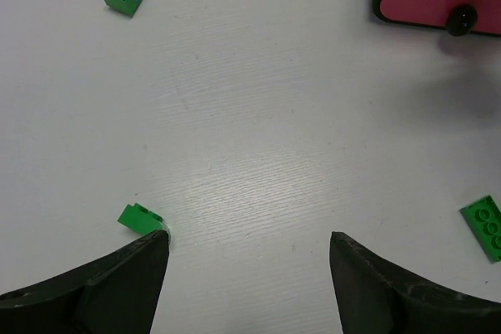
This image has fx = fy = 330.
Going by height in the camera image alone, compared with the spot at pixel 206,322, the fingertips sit higher.
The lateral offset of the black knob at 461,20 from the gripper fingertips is 0.223 m to the right.
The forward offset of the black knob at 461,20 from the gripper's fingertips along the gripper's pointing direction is 0.295 m.
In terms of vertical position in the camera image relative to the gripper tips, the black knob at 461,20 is further up.
